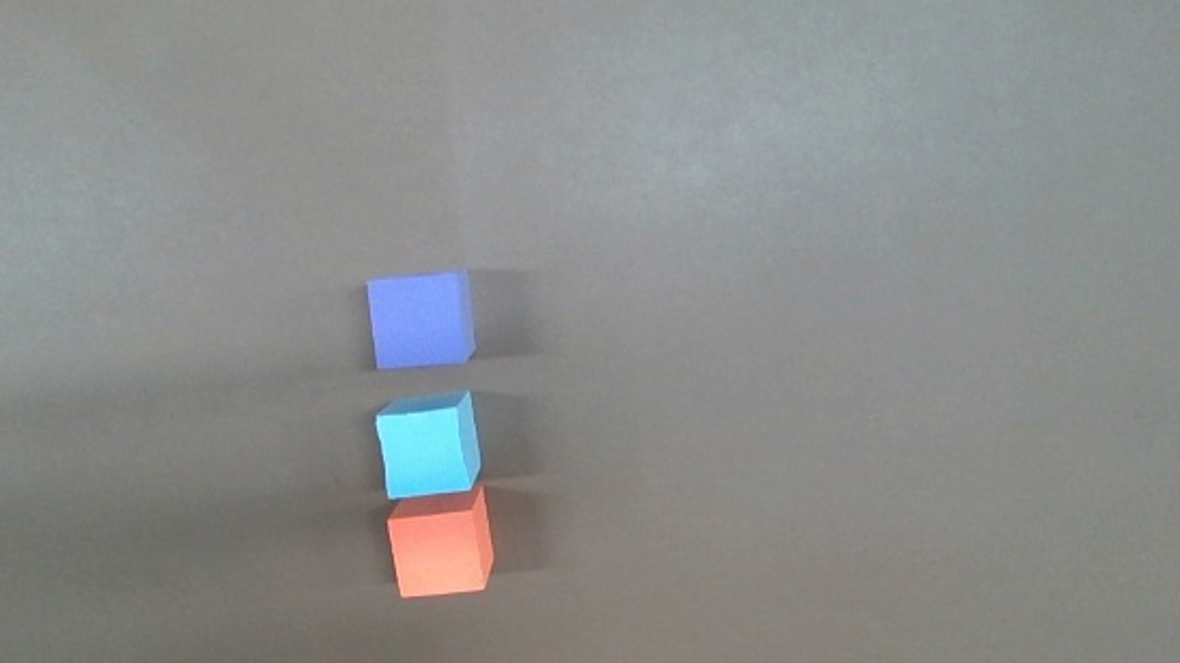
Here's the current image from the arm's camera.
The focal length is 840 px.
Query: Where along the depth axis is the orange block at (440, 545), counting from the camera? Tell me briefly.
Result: Roughly 0.588 meters.
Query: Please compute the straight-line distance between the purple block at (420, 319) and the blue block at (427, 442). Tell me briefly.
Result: Estimated: 0.084 meters.
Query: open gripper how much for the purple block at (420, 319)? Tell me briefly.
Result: Probably around 0.067 meters.
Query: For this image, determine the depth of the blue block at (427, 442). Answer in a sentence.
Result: The depth is 0.571 meters.
